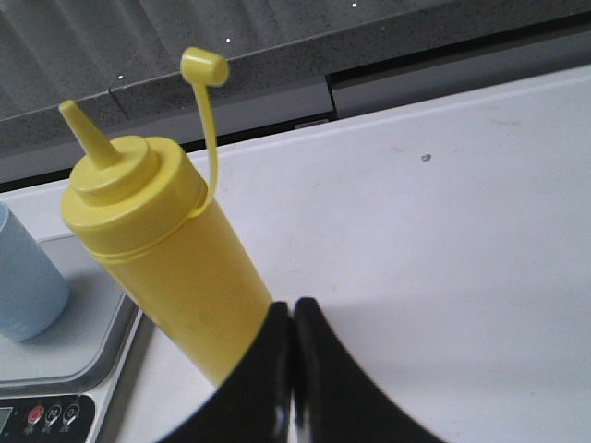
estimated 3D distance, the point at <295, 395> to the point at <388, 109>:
431 millimeters
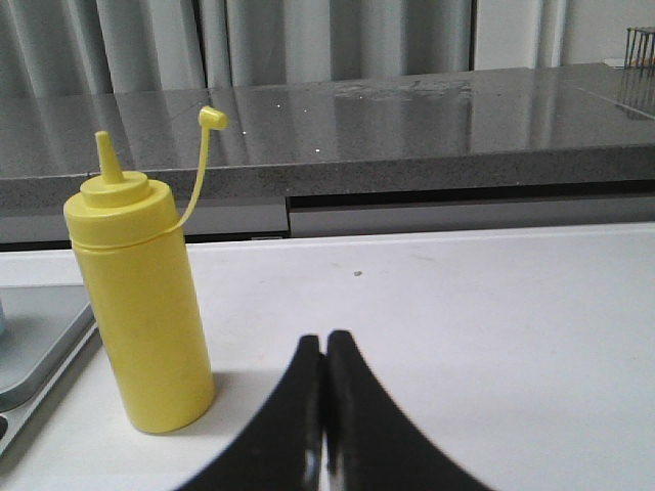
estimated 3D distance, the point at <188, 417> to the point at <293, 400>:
301 millimeters
